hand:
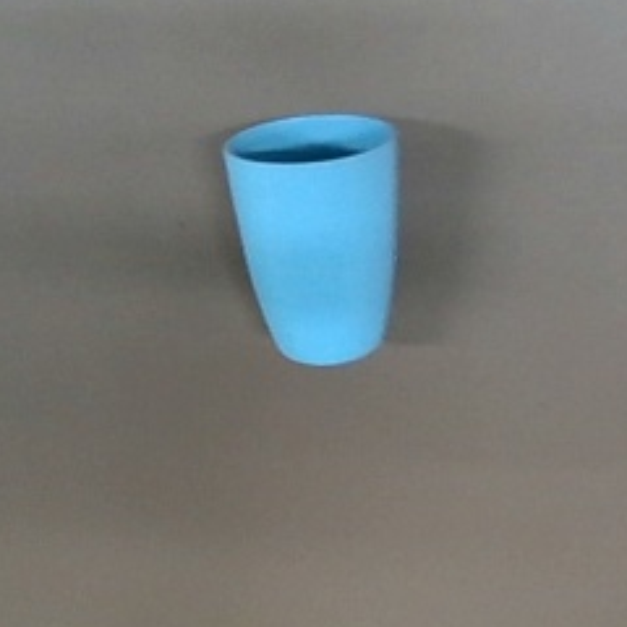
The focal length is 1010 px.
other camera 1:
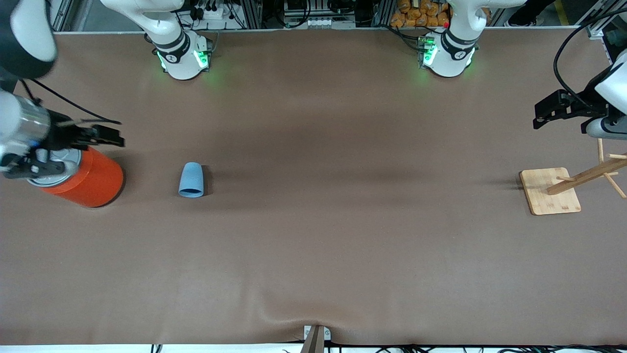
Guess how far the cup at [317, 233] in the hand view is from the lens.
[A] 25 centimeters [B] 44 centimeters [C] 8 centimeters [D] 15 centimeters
B
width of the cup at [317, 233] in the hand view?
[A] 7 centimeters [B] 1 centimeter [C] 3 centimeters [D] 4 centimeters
A
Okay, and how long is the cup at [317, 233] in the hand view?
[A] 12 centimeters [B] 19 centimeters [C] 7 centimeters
A
